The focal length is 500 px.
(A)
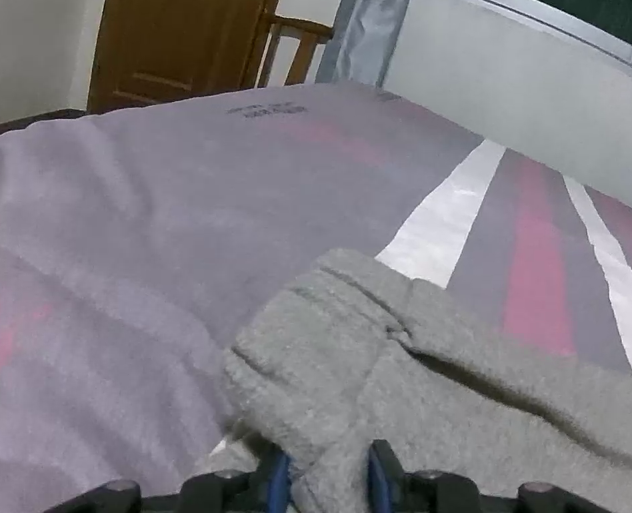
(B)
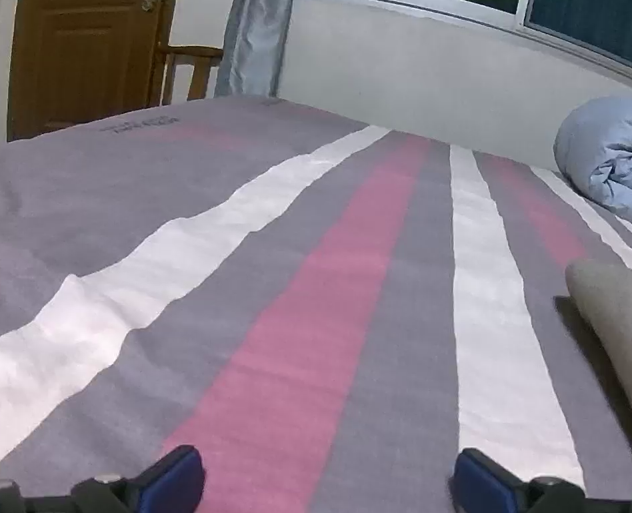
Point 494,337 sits 25.4 cm from the camera.
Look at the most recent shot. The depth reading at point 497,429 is 17.9 cm.
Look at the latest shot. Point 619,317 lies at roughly 22.5 cm from the camera.
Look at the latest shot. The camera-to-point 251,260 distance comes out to 29.5 cm.
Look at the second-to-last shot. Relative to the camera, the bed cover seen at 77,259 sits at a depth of 23.4 cm.
